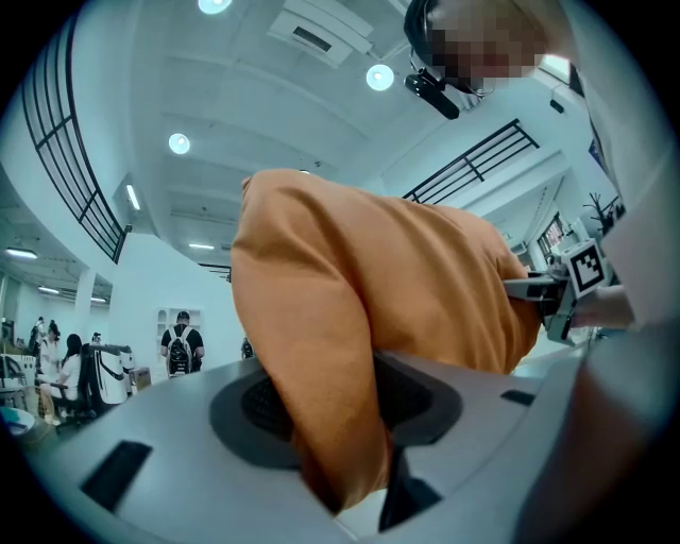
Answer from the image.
<question>From the camera, how far is the spot at pixel [454, 151]?</question>
<answer>2.5 m</answer>
<question>Could you estimate how far the spot at pixel [233, 180] is from the camera?</question>
<answer>4.2 m</answer>
<question>Measure how far the spot at pixel [203, 271] and the spot at pixel [360, 152] are from each other.</question>
<answer>5.4 m</answer>
<question>What's the range from the camera to the spot at pixel [203, 271]?</question>
<answer>3.0 m</answer>
<question>The spot at pixel [360, 152] or the spot at pixel [213, 224]: which one is nearer the camera?</question>
<answer>The spot at pixel [360, 152]</answer>
